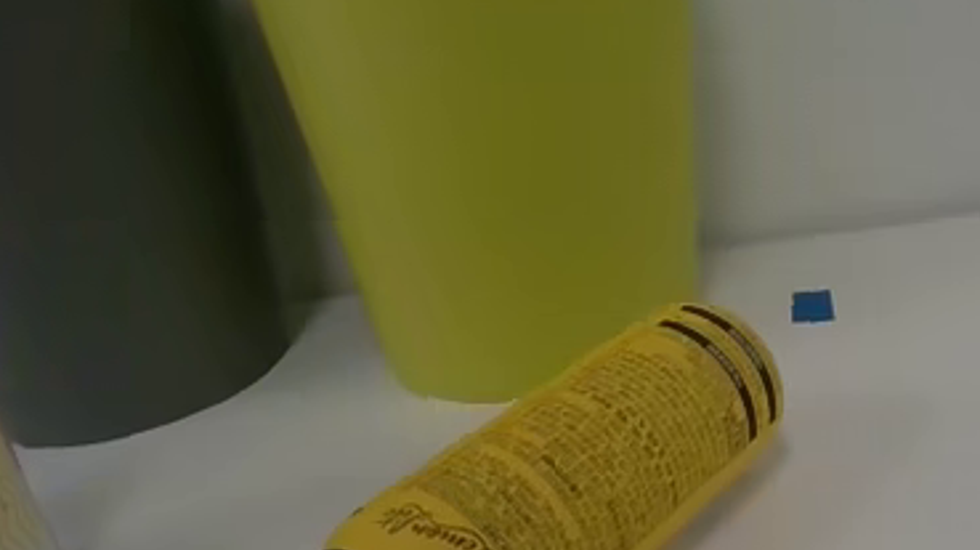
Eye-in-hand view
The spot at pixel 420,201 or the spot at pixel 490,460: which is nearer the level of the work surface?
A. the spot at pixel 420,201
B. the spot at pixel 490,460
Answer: B.
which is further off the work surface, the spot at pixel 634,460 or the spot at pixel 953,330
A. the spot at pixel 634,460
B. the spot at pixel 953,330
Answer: A.
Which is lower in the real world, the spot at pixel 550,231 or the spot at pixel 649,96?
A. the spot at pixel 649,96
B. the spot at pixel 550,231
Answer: B.
